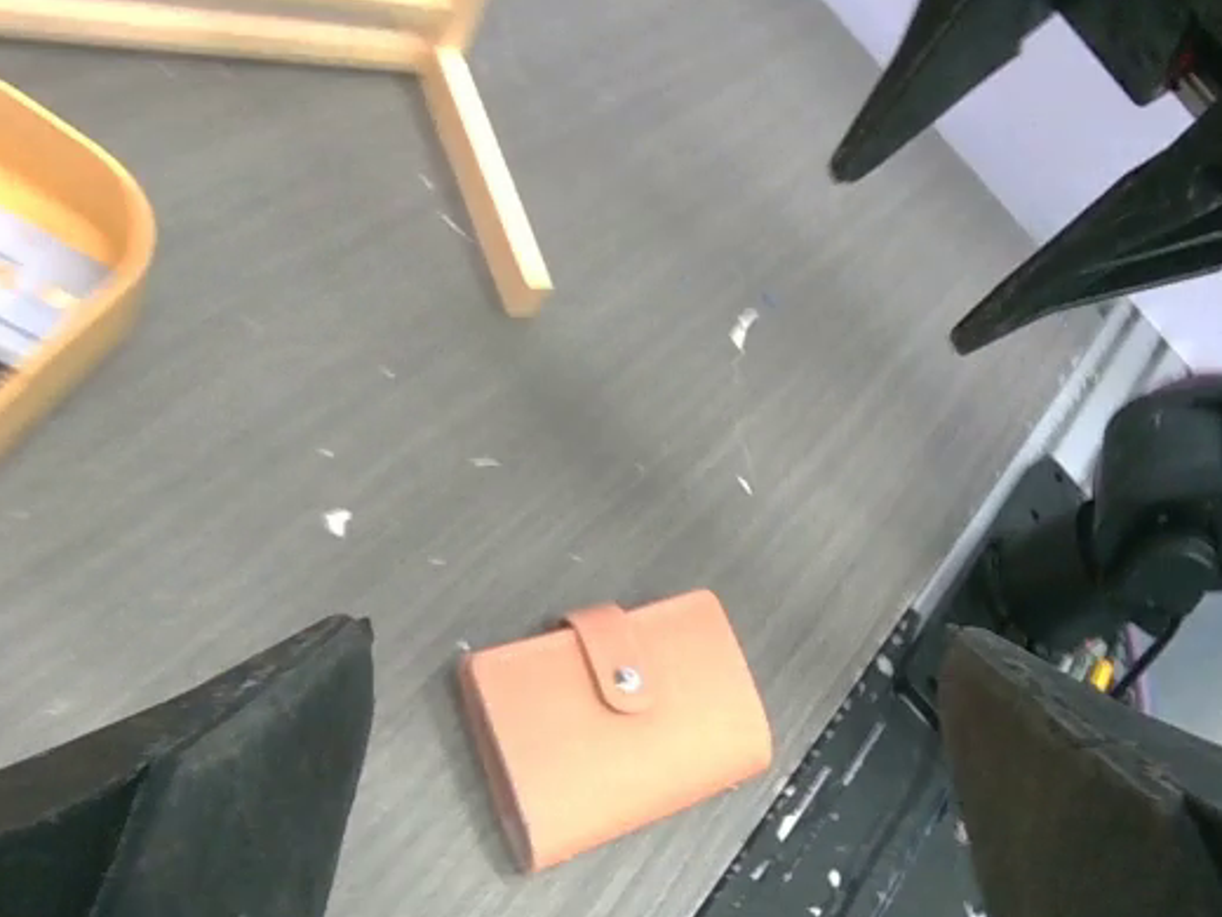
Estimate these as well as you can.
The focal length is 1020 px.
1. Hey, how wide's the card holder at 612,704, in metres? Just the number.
0.08
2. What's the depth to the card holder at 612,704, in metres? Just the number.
0.35
